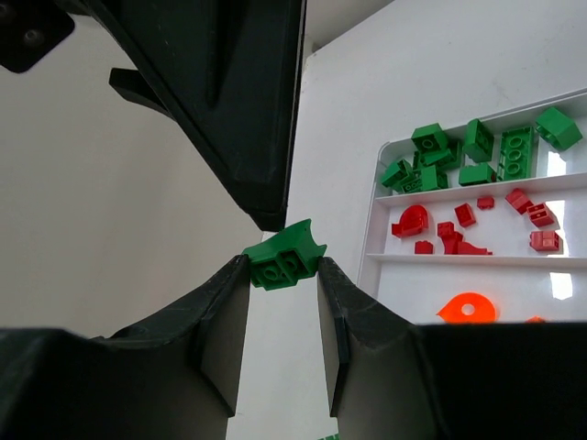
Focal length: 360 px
Question: Could you work out the distance between the small green lego at (286, 251) and the spot at pixel (559, 186) in millimeters? Tell me briefly.
Answer: approx 347 mm

Question: The spot at pixel (221, 54) further away than the small green lego at (286, 251)? (yes/no)
Answer: No.

Question: what depth is the spot at pixel (190, 381) at
(Unit: millimeters) Tell me briefly.
Answer: I'd say 72 mm.

Question: i need the depth for the spot at pixel (569, 72)
(Unit: millimeters) Tell me briefly.
Answer: Maybe 396 mm.

Question: What is the distance between the camera and the spot at pixel (247, 33) in millimeters? Tell me briefly.
Answer: Estimated at 100 mm.

